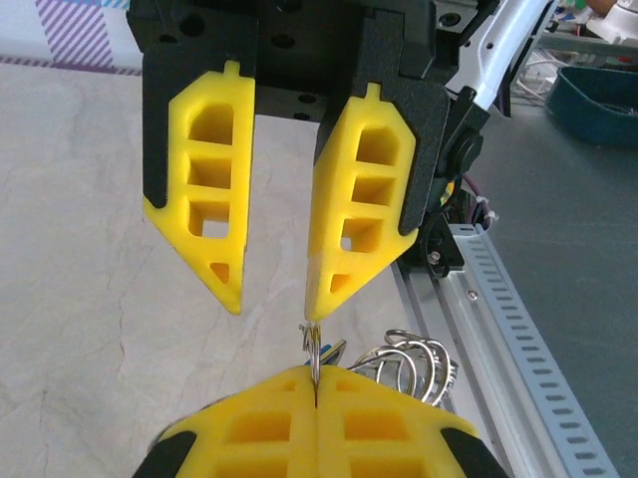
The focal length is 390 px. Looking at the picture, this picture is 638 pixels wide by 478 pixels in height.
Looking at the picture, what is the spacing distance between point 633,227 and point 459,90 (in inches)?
14.23

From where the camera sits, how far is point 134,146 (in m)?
0.466

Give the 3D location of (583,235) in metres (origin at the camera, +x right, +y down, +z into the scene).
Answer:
(0.333, -0.006, 0.478)

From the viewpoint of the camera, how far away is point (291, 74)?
12.3cm

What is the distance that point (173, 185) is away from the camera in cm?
9.4

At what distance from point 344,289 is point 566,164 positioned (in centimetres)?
62.7

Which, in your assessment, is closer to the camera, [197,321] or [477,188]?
[197,321]

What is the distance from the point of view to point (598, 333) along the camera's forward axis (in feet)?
1.243

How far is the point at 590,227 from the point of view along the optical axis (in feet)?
1.613

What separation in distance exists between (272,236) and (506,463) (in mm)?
274

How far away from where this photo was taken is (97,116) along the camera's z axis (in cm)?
49.8

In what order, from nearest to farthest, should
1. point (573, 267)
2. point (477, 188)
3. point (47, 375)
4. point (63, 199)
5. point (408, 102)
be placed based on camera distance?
point (408, 102) → point (47, 375) → point (63, 199) → point (573, 267) → point (477, 188)

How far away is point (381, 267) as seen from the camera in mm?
106

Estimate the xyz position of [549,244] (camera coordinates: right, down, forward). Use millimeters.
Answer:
(278, 5, 456)

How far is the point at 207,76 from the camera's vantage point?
9.1 cm

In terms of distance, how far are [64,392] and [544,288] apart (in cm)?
44.2

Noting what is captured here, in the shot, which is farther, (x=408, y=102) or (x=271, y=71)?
(x=271, y=71)
